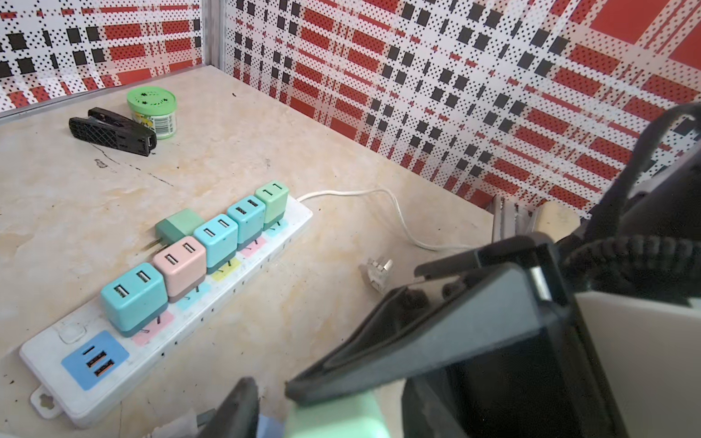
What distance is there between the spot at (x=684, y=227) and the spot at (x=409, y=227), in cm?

Roughly 38.6 cm.

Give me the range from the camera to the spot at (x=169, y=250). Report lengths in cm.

Roughly 26.3 cm.

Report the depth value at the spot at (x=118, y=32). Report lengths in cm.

Roughly 54.1 cm.

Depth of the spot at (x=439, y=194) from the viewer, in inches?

Roughly 24.3 in.

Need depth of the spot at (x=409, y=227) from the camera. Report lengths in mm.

Roughly 516 mm.

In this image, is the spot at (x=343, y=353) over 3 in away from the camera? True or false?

True.

